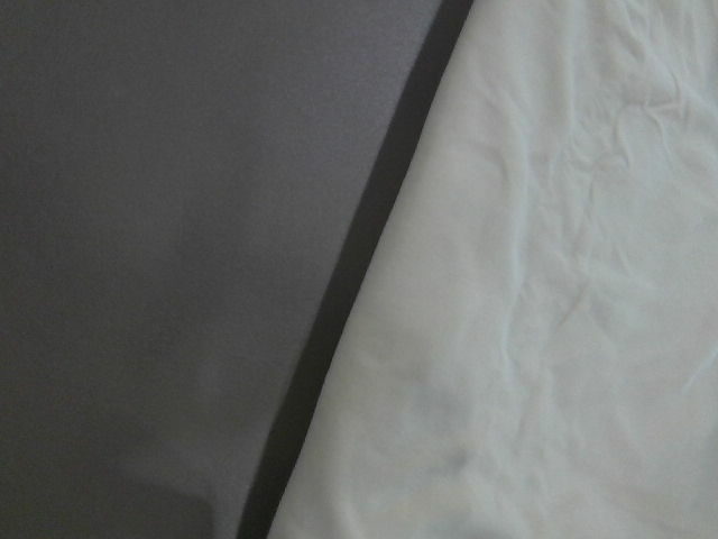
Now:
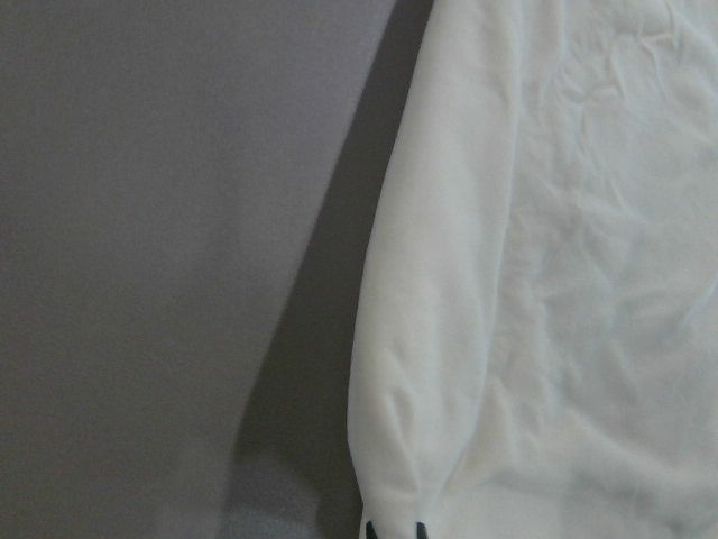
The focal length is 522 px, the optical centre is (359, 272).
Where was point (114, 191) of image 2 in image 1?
[137, 269]
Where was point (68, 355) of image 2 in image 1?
[85, 431]
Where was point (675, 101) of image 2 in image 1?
[681, 168]
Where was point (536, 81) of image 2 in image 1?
[546, 153]
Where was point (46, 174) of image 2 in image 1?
[71, 254]
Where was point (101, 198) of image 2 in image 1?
[123, 276]
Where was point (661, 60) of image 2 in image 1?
[667, 128]
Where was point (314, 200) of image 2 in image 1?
[329, 273]
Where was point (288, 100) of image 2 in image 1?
[307, 177]
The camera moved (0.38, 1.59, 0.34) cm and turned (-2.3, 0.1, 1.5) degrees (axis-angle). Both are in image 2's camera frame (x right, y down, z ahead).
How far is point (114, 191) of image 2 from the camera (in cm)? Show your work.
In image 1: (137, 269)
Lens distortion: small
Corrected for the turn = (137, 269) rotated by (2.3, -0.1, -1.5) degrees = (135, 254)
Shift in y = 254 - 191 = 63 px
Pixels from centre = 254 - 272 = -18 px
Depth = (focal length * move down - pixels from centre * move ahead) / shift = (522 * 1.59 - (-18) * 0.34) / 63 = (829.98 - (-6.12)) / 63 = 836.1 / 63 = 13.3 cm
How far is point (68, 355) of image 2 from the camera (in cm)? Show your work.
In image 1: (85, 431)
Lens distortion: small
Corrected for the turn = (85, 431) rotated by (2.3, -0.1, -1.5) degrees = (91, 416)
Shift in y = 416 - 355 = 61 px
Pixels from centre = 416 - 272 = 144 px
Depth = (focal length * move down - pixels from centre * move ahead) / shift = (522 * 1.59 - 144 * 0.34) / 61 = (829.98 - 48.96) / 61 = 781.02 / 61 = 12.8 cm
